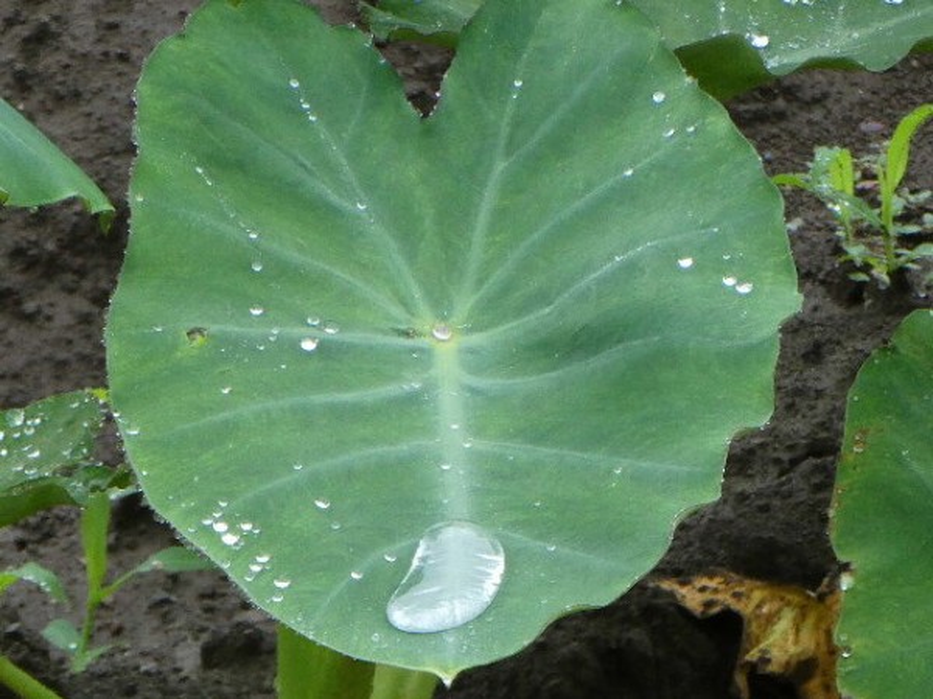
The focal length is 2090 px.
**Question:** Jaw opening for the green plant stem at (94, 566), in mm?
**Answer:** About 9mm, judging by the image.

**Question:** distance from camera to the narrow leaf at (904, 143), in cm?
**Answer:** About 91cm from the camera.

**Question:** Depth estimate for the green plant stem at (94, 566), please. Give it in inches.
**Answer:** The green plant stem at (94, 566) sits about 33in away.

